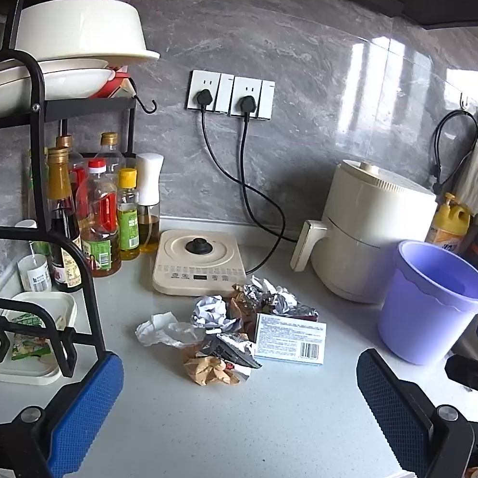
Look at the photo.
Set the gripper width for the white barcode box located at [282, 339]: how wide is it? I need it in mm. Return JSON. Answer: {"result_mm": 63}
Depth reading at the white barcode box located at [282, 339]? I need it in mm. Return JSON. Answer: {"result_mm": 418}
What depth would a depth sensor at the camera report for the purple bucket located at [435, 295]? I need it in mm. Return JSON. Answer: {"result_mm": 356}
